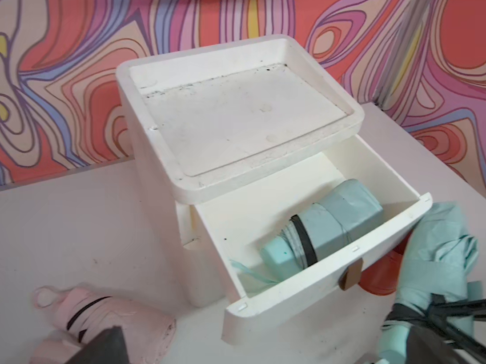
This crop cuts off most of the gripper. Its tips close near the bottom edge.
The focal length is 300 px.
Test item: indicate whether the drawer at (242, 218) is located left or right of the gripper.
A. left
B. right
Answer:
A
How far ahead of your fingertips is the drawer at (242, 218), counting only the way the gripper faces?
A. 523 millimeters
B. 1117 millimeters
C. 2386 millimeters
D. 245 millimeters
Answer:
D
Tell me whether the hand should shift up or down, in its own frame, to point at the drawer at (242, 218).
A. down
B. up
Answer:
A
